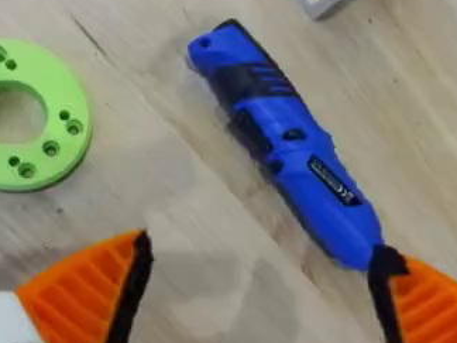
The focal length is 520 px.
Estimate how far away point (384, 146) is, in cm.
42.9
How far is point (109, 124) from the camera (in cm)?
33.9
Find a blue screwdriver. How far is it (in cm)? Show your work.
Pixel: (285, 127)
Opposite edges: (261, 168), (317, 126)
Span in the image = √((317 − 261)² + (168 − 126)²) = 70 px
True span ≈ 4.9 cm
Depth = focal length × true span / span in the image = 520 × 4.9 / 70 = 36.4 cm
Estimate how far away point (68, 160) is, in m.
0.308
